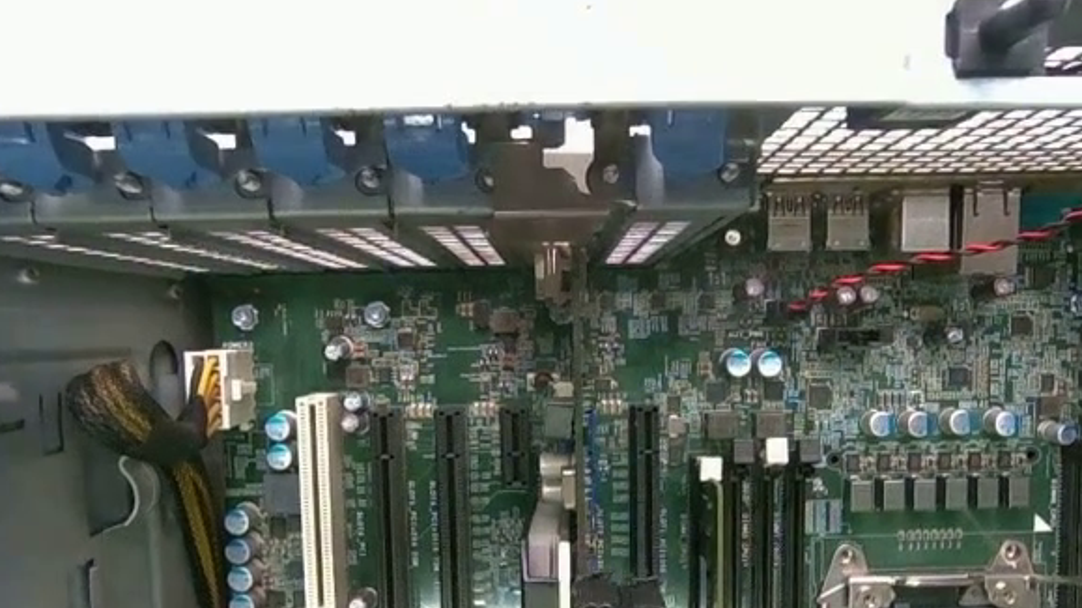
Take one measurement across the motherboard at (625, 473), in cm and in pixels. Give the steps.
Actual size ≈ 27.5 cm
Edge pixels: (227, 473), (1064, 473)
Size in the image = 1064 - 227 = 837 px
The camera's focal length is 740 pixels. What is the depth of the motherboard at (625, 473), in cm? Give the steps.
Distance from the camera = focal length × actual size / size in the image = 740 × 27.5 / 837 = 24.3 cm
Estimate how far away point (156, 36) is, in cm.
8.3
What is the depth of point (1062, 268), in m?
0.239
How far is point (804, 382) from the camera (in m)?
0.238
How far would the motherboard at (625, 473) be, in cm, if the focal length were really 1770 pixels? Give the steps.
Distance from the camera = focal length × actual size / size in the image = 1770 × 27.5 / 837 = 58.2 cm
